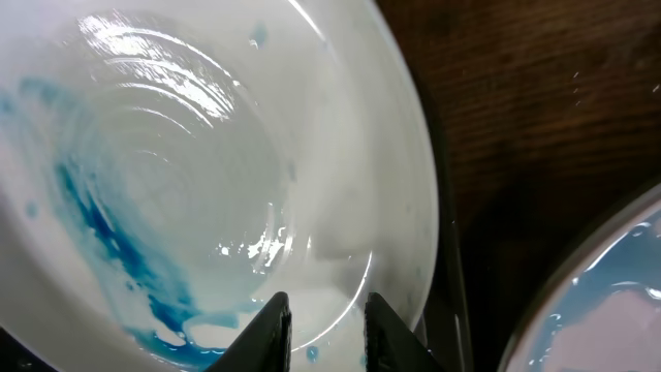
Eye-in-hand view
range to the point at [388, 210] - 4.2 in
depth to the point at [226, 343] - 5.4 in
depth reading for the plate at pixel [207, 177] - 4.7 in
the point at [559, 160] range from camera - 3.8 in
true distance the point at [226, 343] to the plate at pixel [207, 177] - 2.8 in
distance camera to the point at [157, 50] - 4.4 in
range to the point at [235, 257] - 4.9 in
